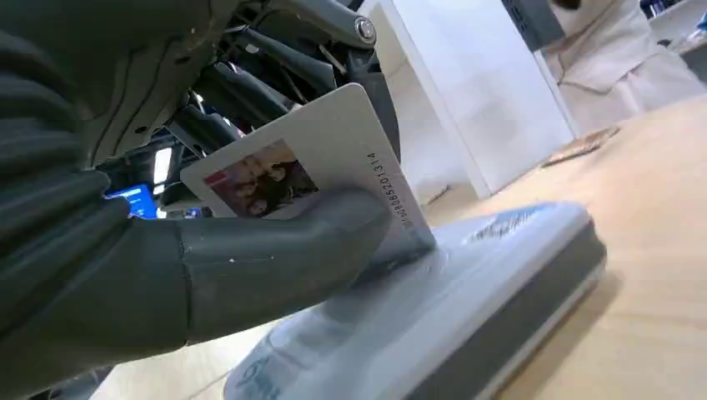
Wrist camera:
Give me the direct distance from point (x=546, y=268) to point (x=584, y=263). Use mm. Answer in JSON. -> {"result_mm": 17}
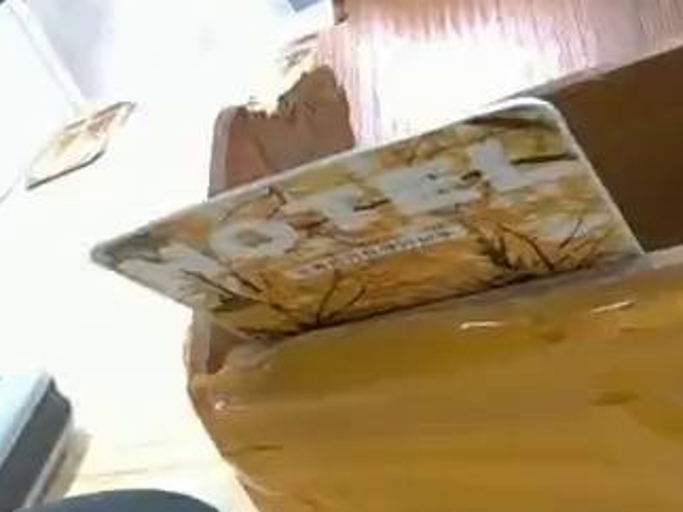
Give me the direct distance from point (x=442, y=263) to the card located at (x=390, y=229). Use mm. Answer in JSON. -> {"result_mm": 11}
